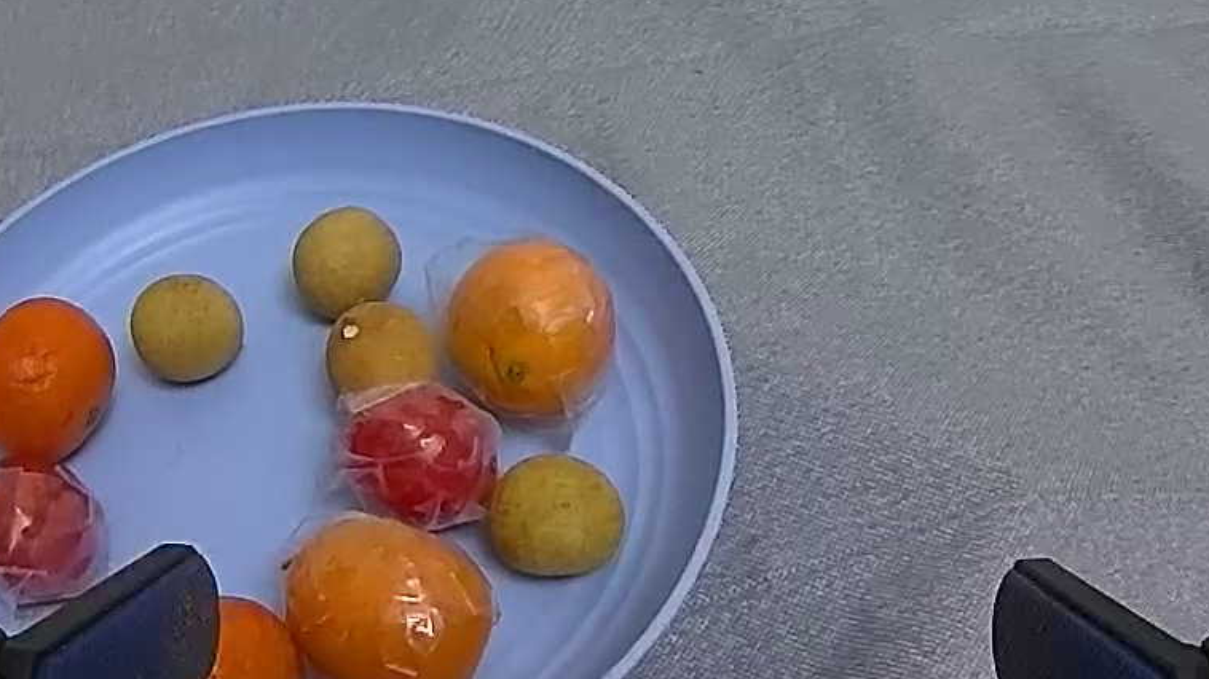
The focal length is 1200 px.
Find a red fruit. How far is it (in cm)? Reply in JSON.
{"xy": [420, 447], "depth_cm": 23.7}
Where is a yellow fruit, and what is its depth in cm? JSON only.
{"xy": [552, 518], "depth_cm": 23.5}
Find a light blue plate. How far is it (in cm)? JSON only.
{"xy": [224, 467], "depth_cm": 26.1}
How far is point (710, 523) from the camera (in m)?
0.224
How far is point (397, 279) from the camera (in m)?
0.295
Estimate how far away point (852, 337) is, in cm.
28.9
